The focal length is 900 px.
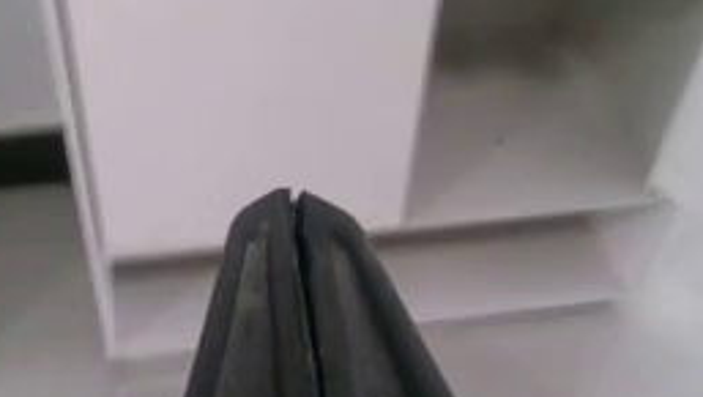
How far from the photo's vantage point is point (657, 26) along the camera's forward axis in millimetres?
839

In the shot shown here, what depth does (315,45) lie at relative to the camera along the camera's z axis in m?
0.658

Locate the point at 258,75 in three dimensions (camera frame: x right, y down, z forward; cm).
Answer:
(-7.1, -8.9, 66.4)

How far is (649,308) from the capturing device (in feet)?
3.204

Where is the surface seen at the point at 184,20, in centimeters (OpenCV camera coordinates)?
(-11.6, -12.1, 61.9)

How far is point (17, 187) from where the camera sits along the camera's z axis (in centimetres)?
101.1

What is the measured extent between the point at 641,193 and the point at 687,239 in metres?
0.192

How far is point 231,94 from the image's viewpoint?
2.197 feet

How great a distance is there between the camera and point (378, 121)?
719 millimetres

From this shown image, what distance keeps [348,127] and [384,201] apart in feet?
0.296

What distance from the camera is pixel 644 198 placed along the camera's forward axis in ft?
2.824

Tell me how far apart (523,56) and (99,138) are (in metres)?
0.505

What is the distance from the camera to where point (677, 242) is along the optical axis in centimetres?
102.0

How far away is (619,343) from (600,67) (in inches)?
10.88

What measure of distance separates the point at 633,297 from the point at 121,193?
1.839ft

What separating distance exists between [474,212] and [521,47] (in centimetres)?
25.1

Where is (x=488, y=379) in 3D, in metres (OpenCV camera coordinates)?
(0.128, 0.175, 0.891)

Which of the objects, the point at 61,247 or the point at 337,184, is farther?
the point at 61,247

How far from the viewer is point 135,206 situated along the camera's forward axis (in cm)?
71.9
